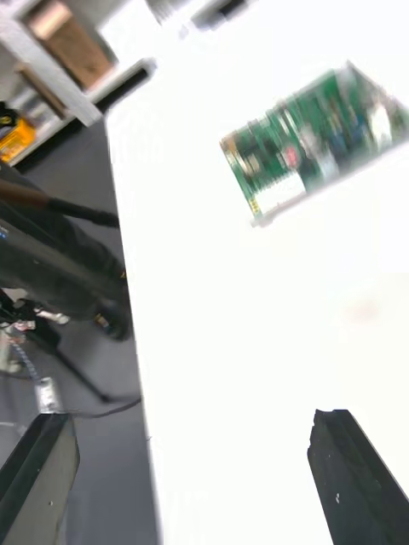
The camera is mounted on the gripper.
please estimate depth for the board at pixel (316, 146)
About 36.9 cm from the camera.
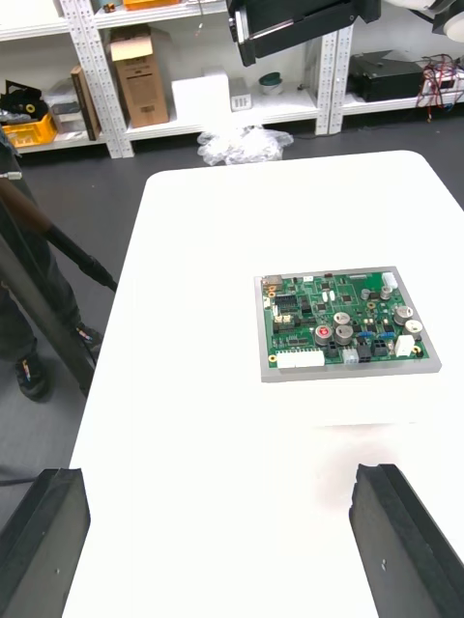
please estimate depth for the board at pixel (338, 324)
About 44.8 cm from the camera.
